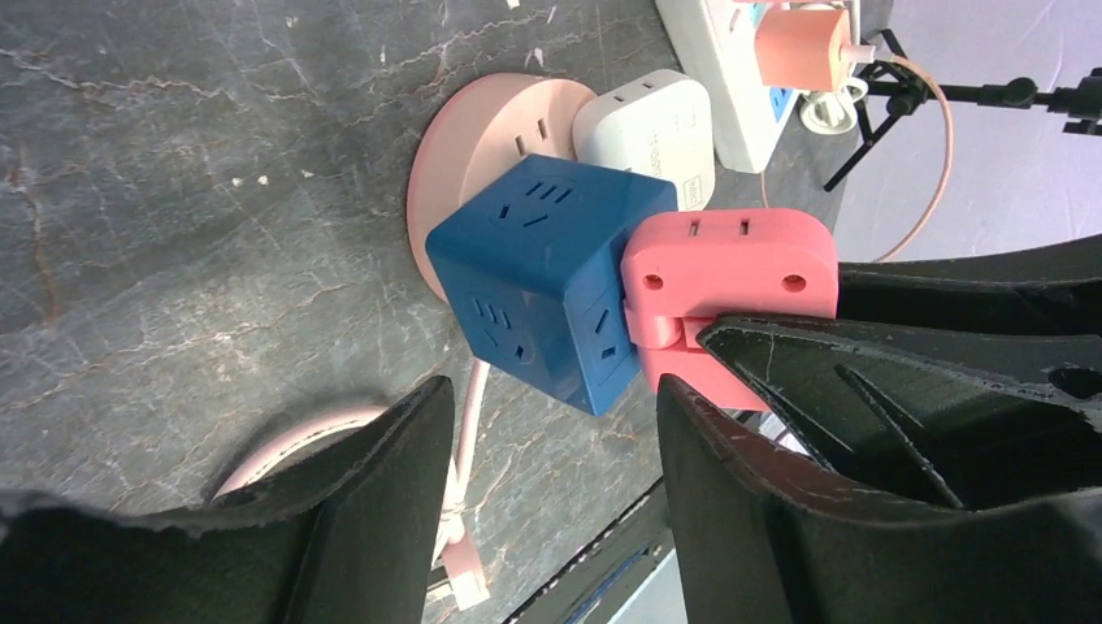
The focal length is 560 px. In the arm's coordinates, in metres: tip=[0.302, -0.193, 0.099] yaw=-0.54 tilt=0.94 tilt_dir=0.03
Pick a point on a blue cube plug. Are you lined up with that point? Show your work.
Blue cube plug: at (525, 250)
Going straight down, the gripper lands at: (361, 297)
Gap right in the picture ≈ 0.016 m
Gap up in the picture ≈ 0.028 m
Picture right, in the arm's axes = (cos(yaw), sin(yaw)) = (cos(-0.54), sin(-0.54)) = (0.858, -0.514)
Picture up, in the arm's axes = (-sin(yaw), cos(yaw)) = (0.514, 0.858)
Move = gap right × picture right + gap up × picture up = 0.016 × (0.858, -0.514) + 0.028 × (0.514, 0.858) = (0.028, 0.016) m
Target = tip + move = (0.302, -0.193) + (0.028, 0.016) = (0.330, -0.177) m
Length of the move = √(0.028² + 0.016²) = 0.032 m
Lined up (within 0.02 m)? 0.032 ≥ 0.02, so no
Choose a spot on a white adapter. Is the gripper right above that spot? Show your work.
White adapter: at (645, 124)
Going straight down, the gripper lands at: (361, 297)
Gap right in the picture ≈ 0.098 m
Gap up in the picture ≈ 0.055 m
Picture right, in the arm's axes = (cos(yaw), sin(yaw)) = (cos(-0.54), sin(-0.54)) = (0.858, -0.514)
Picture up, in the arm's axes = (-sin(yaw), cos(yaw)) = (0.514, 0.858)
Move = gap right × picture right + gap up × picture up = 0.098 × (0.858, -0.514) + 0.055 × (0.514, 0.858) = (0.112, -0.003) m
Target = tip + move = (0.302, -0.193) + (0.112, -0.003) = (0.414, -0.196) m
Length of the move = √(0.112² + (-0.003)²) = 0.112 m
Lined up (within 0.02 m)? 0.112 ≥ 0.02, so no
